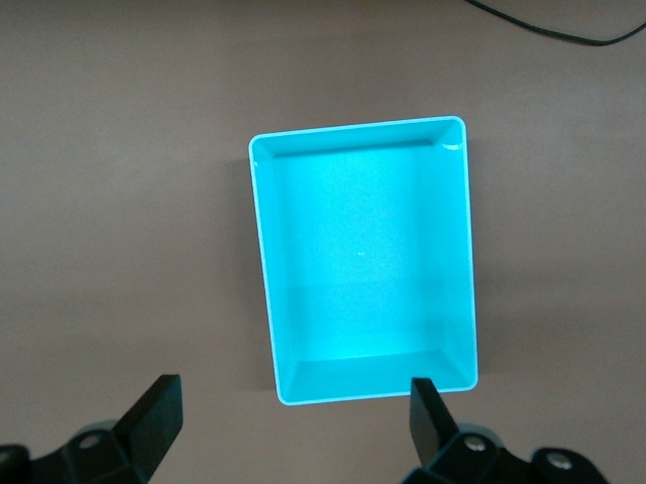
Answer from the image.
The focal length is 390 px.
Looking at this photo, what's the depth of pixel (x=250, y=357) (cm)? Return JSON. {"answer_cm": 51.6}
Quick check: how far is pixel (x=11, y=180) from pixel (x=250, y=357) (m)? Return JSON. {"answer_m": 0.378}
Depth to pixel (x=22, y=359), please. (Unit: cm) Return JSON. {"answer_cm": 52.2}
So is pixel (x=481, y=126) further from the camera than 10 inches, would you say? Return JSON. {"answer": true}
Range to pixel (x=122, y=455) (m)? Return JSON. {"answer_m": 0.106}
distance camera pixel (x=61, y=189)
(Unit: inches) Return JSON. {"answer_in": 19.3}
